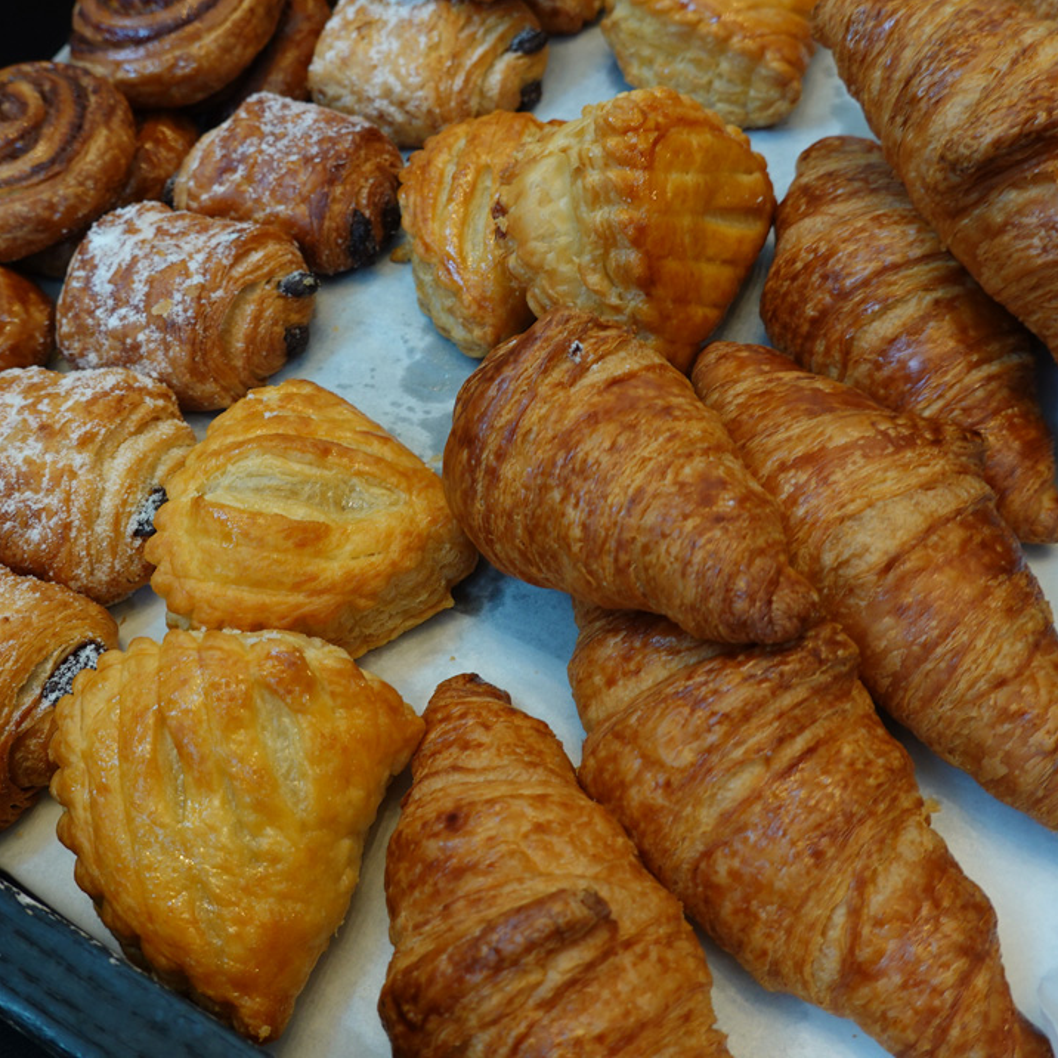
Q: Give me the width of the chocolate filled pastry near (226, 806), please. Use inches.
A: 3 in.
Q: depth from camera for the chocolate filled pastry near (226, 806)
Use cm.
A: 29 cm.
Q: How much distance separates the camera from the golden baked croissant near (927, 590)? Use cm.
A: 30 cm.
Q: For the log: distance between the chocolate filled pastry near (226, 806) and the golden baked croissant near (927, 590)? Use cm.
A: 15 cm.
